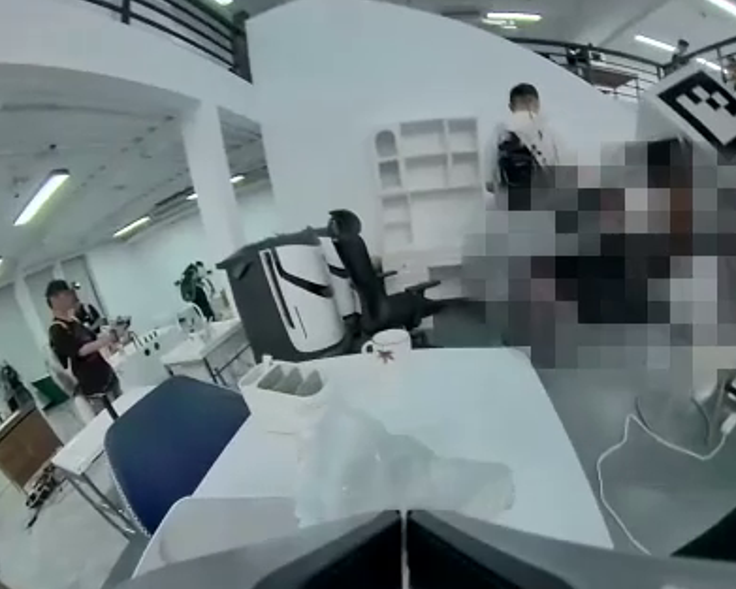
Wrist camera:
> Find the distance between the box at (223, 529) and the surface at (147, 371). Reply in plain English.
About 4.06 m apart.
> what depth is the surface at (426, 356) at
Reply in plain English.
Looks like 0.65 m.
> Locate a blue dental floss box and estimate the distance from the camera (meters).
I don't see any blue dental floss box in this image.
